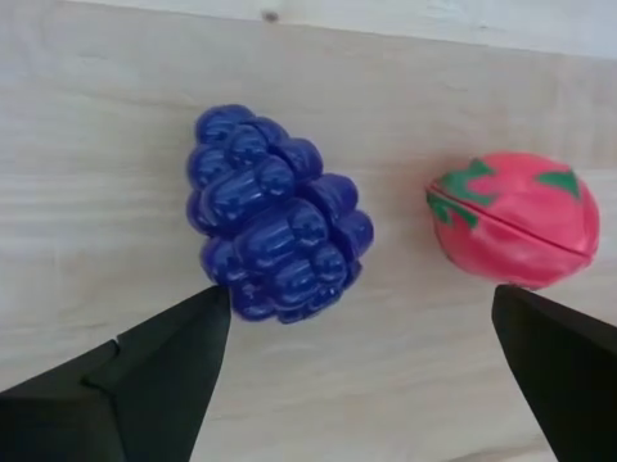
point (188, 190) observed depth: 13.8 cm
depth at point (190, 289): 14.5 cm
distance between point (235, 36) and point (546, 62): 12.7 cm
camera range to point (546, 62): 16.7 cm
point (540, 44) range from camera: 16.4 cm
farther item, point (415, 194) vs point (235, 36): Point (415, 194)
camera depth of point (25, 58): 11.9 cm
